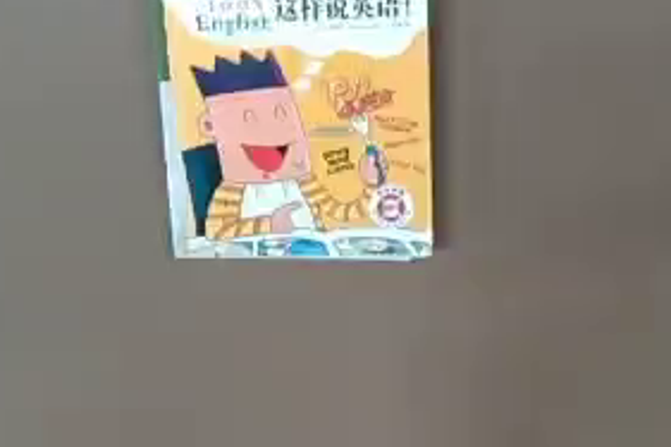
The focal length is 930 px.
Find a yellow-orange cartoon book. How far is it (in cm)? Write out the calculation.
Location: (297, 77)
Opposite edges: (161, 88), (430, 80)
Apparent size = sqrt((430 - 161)^2 + (88 - 80)^2) = 269 px
True size: about 18.3 cm
Distance from the camera = focal length * true size / apparent size = 930 * 18.3 / 269 = 63.3 cm
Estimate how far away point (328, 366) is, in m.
0.708
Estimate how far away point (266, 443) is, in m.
0.731
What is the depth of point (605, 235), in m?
0.660
